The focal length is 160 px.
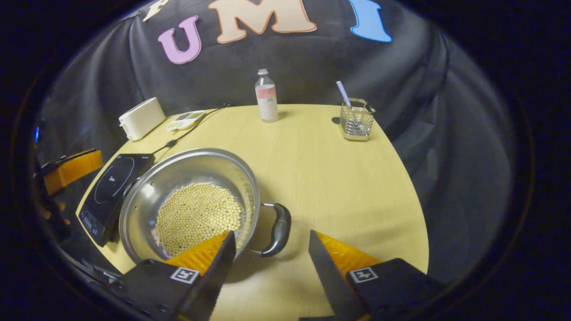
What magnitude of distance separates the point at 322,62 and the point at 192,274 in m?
0.676

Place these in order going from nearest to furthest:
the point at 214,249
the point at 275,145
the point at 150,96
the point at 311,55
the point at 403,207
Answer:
the point at 214,249
the point at 403,207
the point at 275,145
the point at 311,55
the point at 150,96

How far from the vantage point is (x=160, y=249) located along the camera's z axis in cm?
17.3

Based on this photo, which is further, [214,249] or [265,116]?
[265,116]

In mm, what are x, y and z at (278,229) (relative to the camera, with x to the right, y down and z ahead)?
(-7, 90, 170)

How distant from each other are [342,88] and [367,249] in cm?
44.6

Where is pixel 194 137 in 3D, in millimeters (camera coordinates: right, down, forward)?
(-304, -91, 471)

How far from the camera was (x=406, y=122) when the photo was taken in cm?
58.4

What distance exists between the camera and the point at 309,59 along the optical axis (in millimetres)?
480

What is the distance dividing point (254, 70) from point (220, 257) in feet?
2.191

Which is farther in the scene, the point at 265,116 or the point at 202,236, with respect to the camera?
the point at 265,116

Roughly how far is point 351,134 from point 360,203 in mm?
221

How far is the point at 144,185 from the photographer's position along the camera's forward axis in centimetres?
22.4

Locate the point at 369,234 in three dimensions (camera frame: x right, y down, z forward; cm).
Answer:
(14.4, 13.8, 21.6)

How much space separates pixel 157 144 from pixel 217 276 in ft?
1.942

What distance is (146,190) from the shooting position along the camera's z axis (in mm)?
226

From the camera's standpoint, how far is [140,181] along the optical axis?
0.713 ft

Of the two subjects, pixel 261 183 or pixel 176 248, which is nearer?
pixel 176 248

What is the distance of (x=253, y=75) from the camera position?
55.5cm

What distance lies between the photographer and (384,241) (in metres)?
0.199

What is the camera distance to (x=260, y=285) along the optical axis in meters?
0.159

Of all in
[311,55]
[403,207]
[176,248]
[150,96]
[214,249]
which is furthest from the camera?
[150,96]

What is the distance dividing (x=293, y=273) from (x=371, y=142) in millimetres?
407
